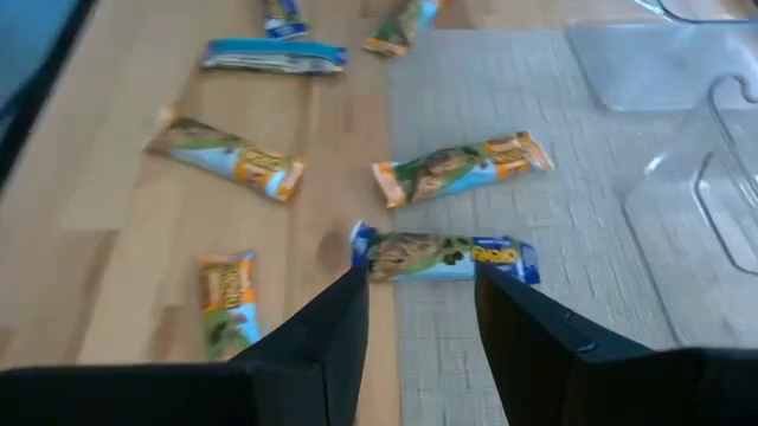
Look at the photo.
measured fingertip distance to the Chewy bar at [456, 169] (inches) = 8
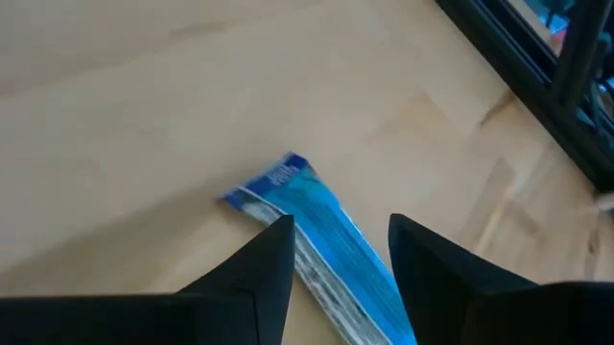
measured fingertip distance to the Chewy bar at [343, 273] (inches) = 1
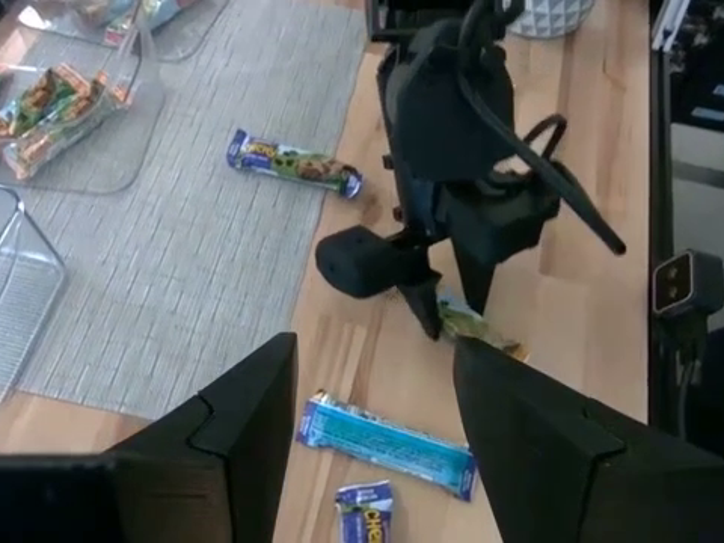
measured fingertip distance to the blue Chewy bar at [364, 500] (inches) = 11
